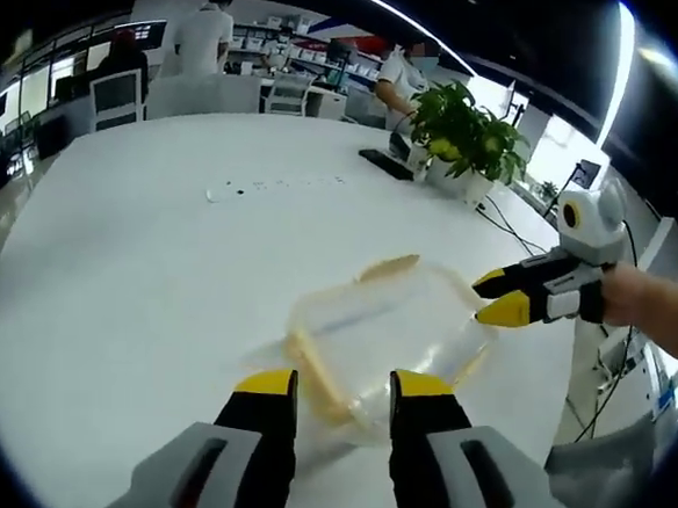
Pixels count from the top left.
what depth is the spot at (215, 282) at
(in millimeters) No need to be exact. Reply in plain English. About 227mm.
Any idea how far the white table located at (150, 261) is from the spot at (490, 408) in millimeters? No need to be exact. Reply in plain English. Just about 413mm.
Range to the spot at (271, 329) in millimeters? No need to be exact. Reply in plain English. I'd say 210mm.
quick check: the white table located at (150, 261) or the spot at (194, 88) closer to cam? Reply in plain English. Pretty sure it's the white table located at (150, 261).
distance camera the spot at (490, 408)
(in millimeters) No need to be exact. Reply in plain English. Maybe 194mm.
